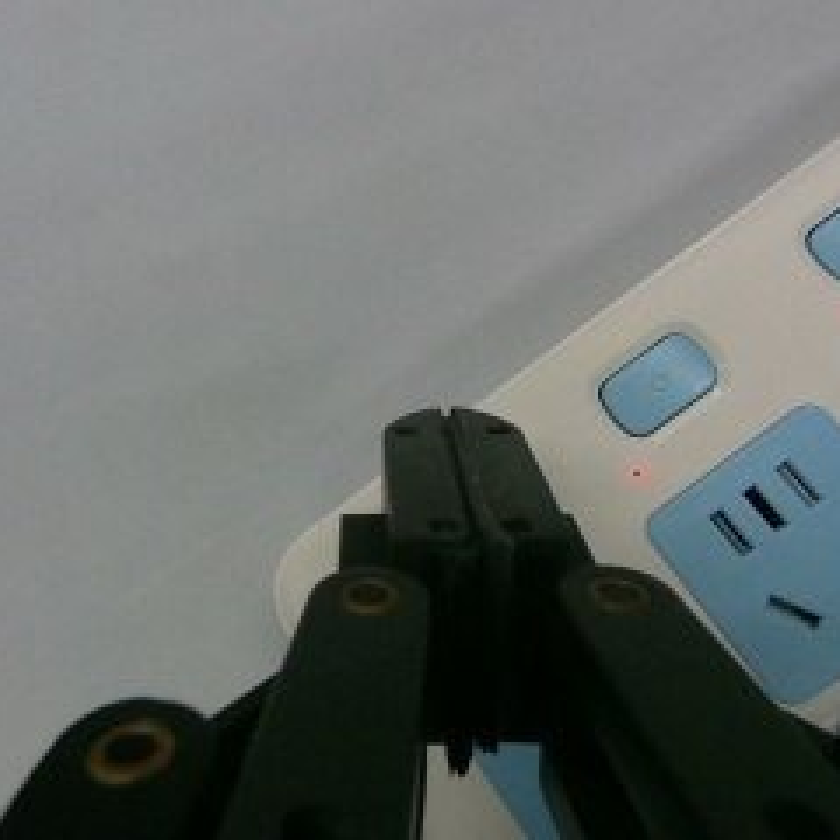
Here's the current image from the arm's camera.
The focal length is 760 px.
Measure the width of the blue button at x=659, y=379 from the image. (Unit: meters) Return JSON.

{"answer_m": 0.011}

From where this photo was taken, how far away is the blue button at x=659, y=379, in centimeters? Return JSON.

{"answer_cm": 12.4}

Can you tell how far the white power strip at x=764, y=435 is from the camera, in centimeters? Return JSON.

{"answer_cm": 11.9}

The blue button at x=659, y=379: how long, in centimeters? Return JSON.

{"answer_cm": 1.9}

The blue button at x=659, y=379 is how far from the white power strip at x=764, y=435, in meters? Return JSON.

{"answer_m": 0.018}

